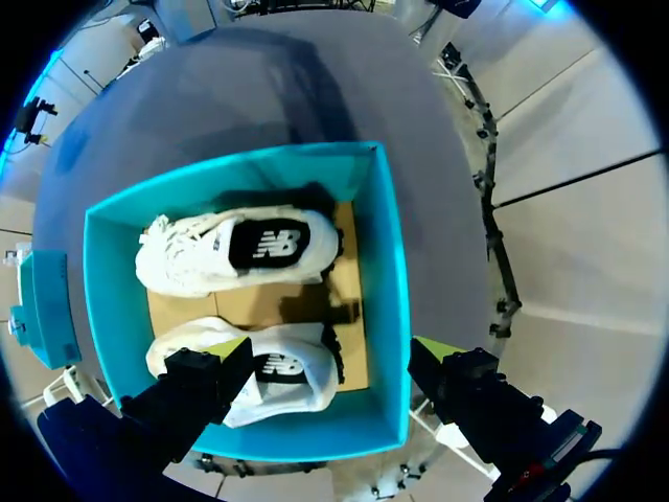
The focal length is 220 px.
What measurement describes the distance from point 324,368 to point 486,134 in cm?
178.9

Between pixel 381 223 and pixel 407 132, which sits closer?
pixel 381 223

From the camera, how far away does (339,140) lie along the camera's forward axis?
0.316 meters

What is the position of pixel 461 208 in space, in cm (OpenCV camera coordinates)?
(22.2, -8.2, 32.9)

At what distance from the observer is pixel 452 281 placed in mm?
320

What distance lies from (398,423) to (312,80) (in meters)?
0.533

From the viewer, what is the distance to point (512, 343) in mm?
985

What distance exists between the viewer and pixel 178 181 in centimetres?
16.7

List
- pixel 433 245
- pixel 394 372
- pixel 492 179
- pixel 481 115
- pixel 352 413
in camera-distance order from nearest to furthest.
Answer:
pixel 394 372, pixel 352 413, pixel 433 245, pixel 492 179, pixel 481 115

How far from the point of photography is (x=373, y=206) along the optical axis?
0.208 metres

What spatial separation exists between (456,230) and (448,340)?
0.184 meters

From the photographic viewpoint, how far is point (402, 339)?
16.6cm

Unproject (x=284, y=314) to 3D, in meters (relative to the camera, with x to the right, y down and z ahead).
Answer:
(-0.066, 0.080, 0.292)

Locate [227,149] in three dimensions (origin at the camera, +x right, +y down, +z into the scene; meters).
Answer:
(-0.172, -0.175, 0.301)

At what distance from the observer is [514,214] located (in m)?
0.874

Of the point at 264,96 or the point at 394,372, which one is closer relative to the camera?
the point at 394,372

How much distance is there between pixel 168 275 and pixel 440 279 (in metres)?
0.378

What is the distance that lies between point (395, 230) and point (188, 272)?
205 millimetres

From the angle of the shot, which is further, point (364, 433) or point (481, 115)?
point (481, 115)

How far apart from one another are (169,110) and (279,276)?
0.451 metres

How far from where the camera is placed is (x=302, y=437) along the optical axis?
18.6 centimetres

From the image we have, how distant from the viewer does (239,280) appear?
198 mm

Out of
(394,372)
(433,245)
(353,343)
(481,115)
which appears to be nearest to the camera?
(394,372)
